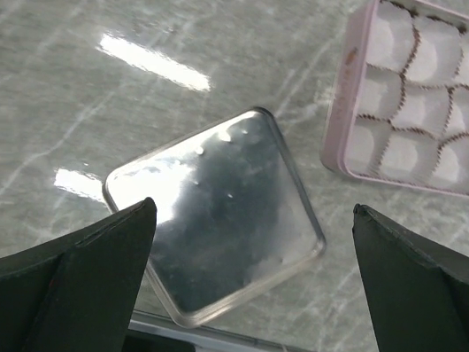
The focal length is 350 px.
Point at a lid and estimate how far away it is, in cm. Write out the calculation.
Position in the image: (237, 229)
Edge pixels: (181, 141), (257, 294)
Size in the image = √((257 − 181)² + (294 − 141)²) = 171 px
Physical size ≈ 18.8 cm
Depth = focal length × physical size ÷ size in the image = 350 × 18.8 ÷ 171 = 38.5 cm
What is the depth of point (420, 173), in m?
0.393
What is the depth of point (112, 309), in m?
0.110
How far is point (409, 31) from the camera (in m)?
0.366
